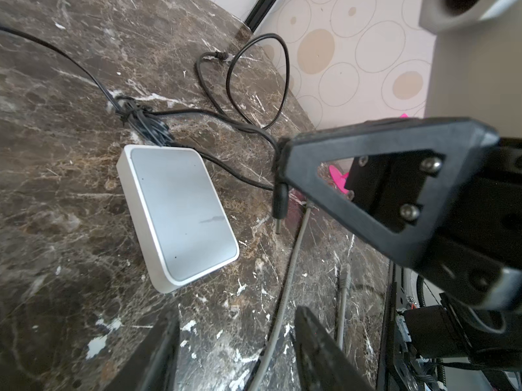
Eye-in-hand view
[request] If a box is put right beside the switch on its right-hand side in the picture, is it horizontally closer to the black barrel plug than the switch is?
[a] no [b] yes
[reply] [b]
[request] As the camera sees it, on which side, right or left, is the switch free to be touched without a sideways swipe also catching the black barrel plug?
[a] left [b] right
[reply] [a]
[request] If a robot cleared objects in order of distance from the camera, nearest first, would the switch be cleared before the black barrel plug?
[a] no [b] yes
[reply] [a]
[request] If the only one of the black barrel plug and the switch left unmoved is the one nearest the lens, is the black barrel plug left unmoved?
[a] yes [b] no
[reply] [a]
